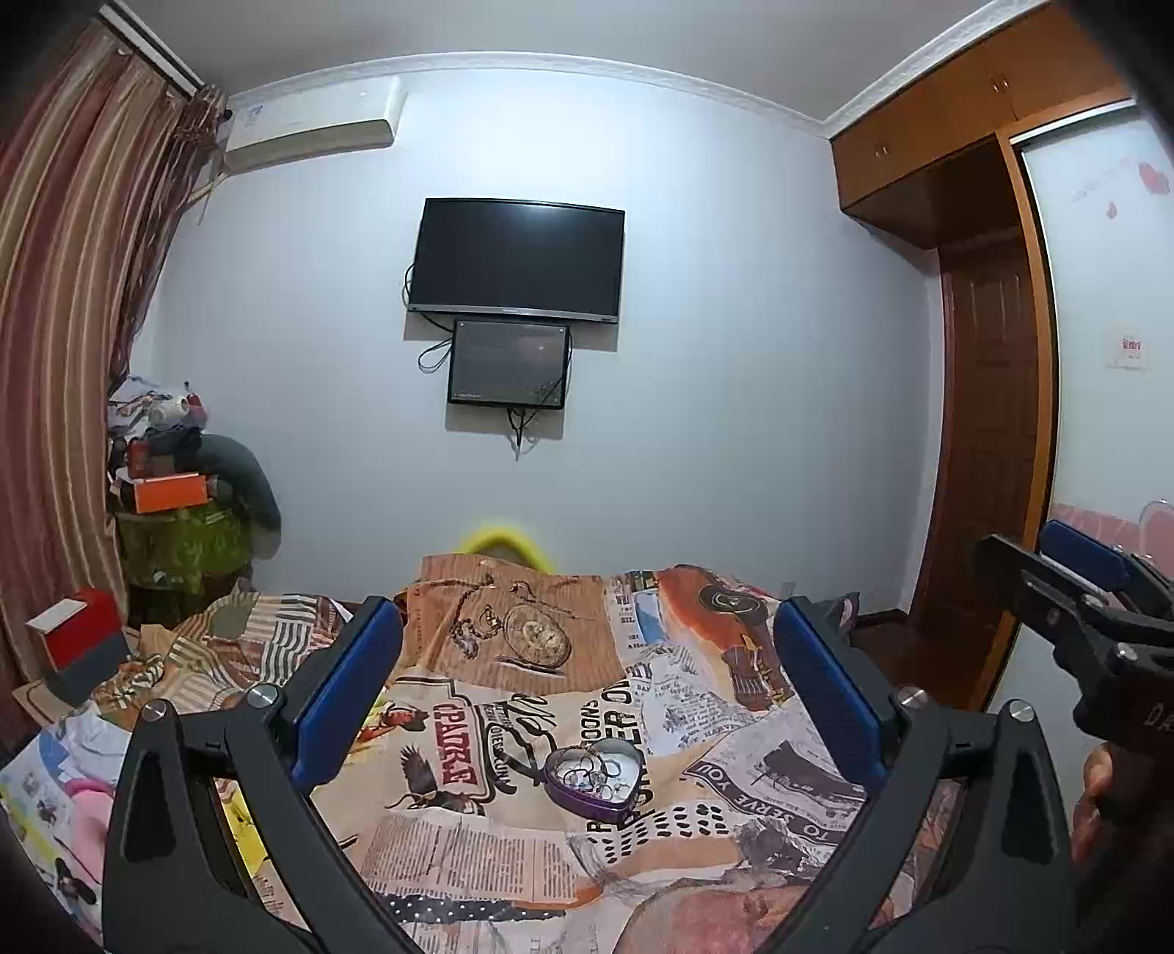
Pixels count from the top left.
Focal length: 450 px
If I put my fingers on the left side of the dark television, from the camera's view, are they between the dark television and the wall air conditioner?
Answer:
yes
To correct an aim that landed on the wall air conditioner when the dark television was the target, which way in the image should it move, left or right?
Answer:
right
